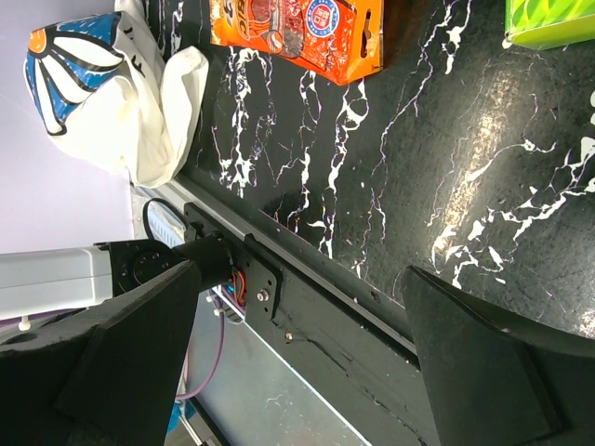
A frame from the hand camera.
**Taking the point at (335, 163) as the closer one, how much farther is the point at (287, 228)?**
About 6.6 centimeters.

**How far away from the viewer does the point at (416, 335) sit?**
About 13.1 centimeters.

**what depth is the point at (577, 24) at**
About 14.1 centimeters.

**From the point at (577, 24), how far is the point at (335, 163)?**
About 18.8 centimeters.

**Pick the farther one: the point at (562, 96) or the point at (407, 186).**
The point at (407, 186).

